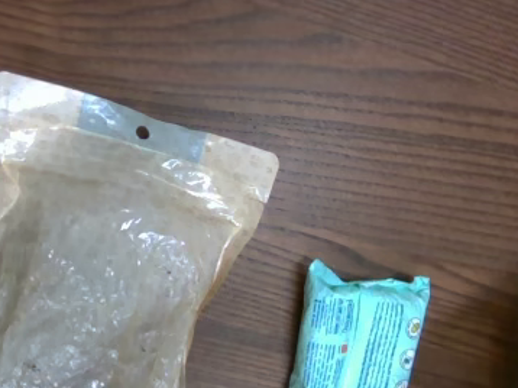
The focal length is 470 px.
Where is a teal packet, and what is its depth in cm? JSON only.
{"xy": [363, 314], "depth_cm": 27.5}
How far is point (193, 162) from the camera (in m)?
0.259
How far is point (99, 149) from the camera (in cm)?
25.1
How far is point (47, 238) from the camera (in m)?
0.240
